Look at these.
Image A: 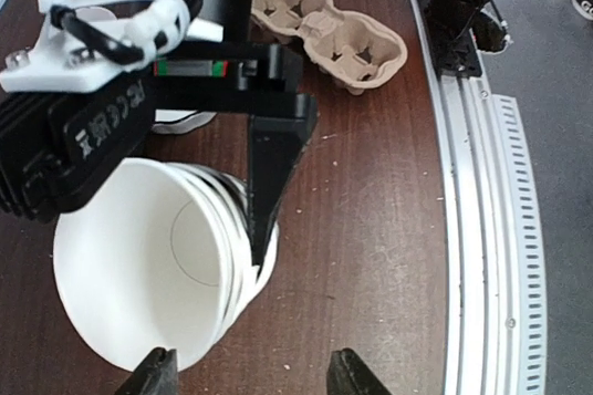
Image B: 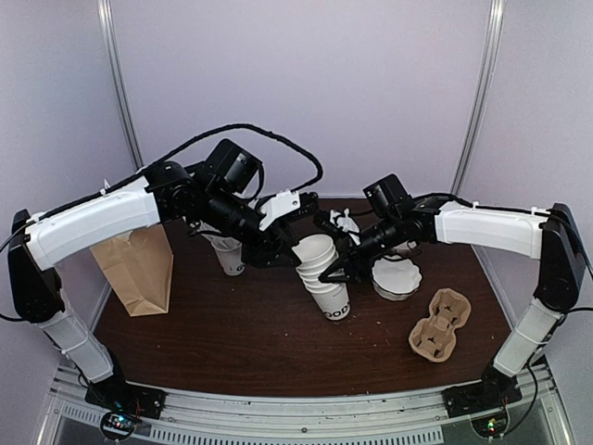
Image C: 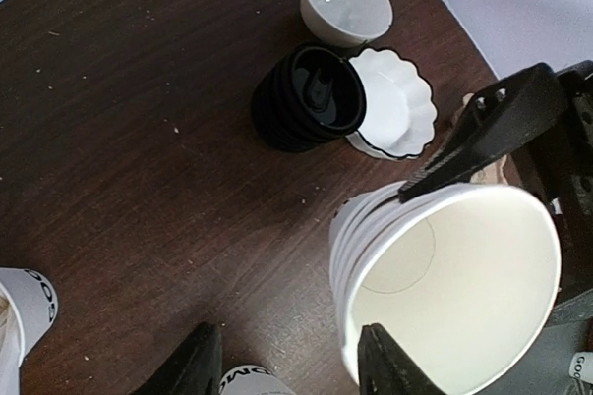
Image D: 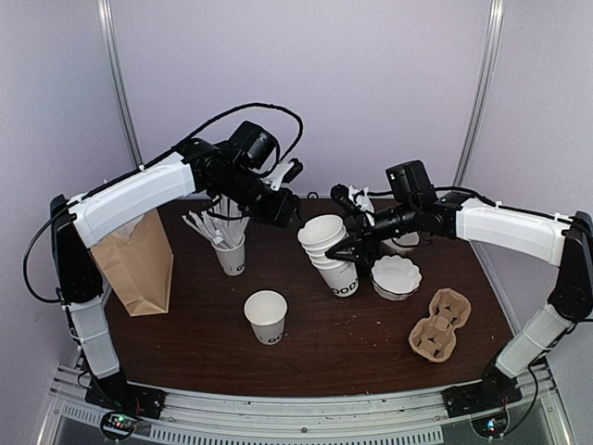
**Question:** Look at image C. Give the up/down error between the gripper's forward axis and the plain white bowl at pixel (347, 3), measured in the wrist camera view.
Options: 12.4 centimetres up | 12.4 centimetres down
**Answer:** 12.4 centimetres up

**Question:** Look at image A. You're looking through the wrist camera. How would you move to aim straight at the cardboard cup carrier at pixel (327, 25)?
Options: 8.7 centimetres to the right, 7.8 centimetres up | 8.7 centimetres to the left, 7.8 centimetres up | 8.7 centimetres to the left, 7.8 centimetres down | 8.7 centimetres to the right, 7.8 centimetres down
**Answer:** 8.7 centimetres to the right, 7.8 centimetres up

